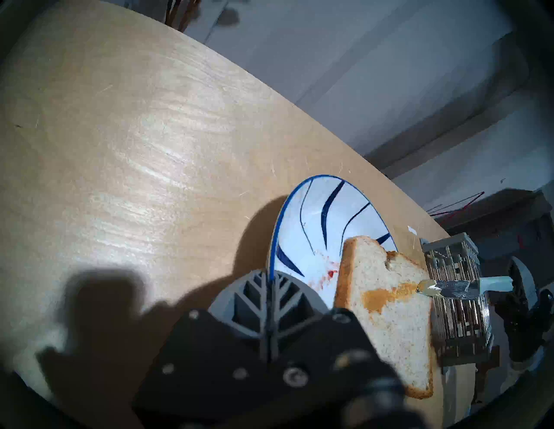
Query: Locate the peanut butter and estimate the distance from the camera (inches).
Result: 386,296, 7.1in
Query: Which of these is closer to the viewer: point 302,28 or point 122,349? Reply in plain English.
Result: That's point 122,349.
